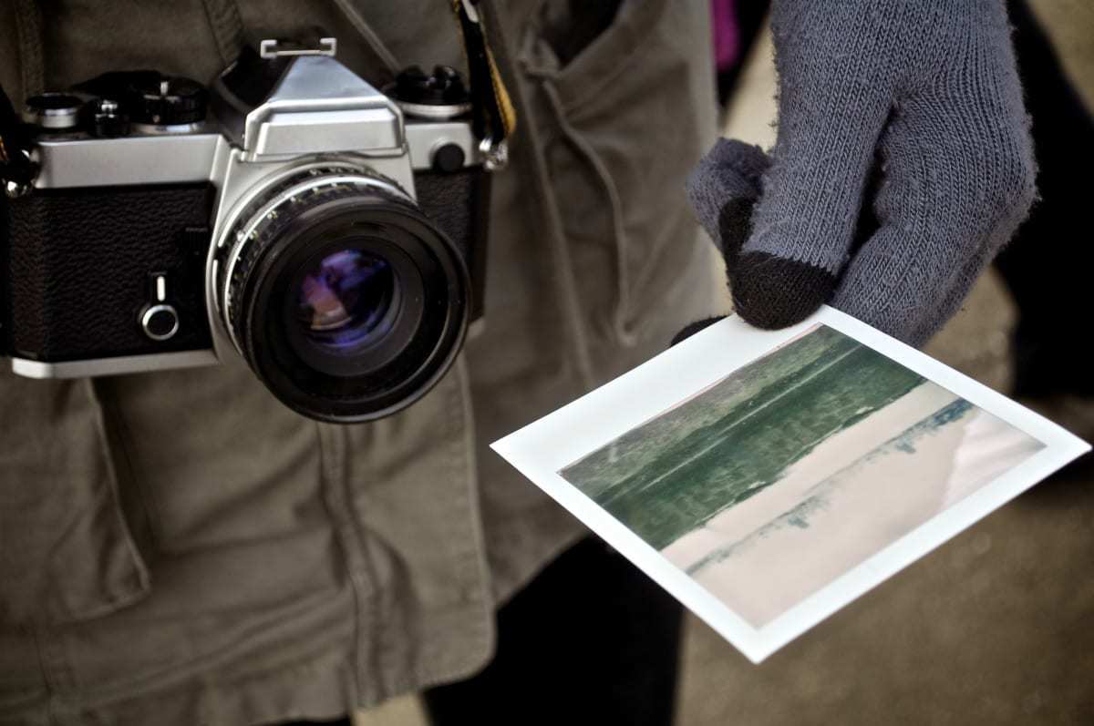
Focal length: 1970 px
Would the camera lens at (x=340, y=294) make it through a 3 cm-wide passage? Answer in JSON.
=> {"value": false}
